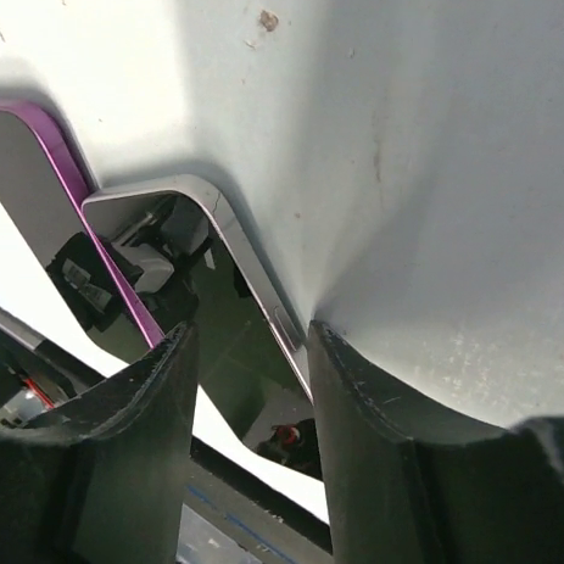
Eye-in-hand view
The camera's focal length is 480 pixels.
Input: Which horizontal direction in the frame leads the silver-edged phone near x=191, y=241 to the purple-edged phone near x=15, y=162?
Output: left
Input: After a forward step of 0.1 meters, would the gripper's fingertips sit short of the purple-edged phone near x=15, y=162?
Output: Nope.
